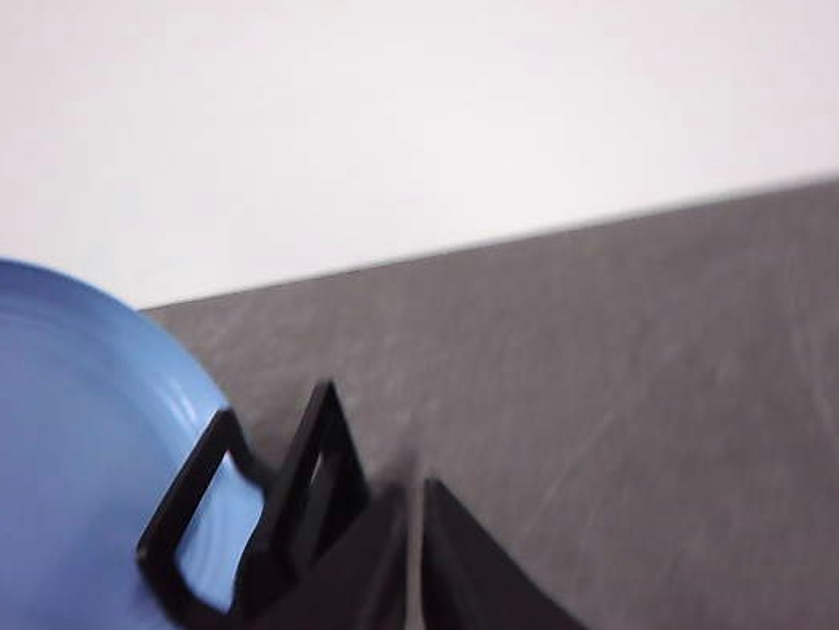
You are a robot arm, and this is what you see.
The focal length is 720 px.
Determine the axial distance between the fingertips and the blue plate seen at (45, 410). I need it in centimeters. Answer: 19.3
Tell me whether the blue plate sits left of the fingers. Answer: Yep.
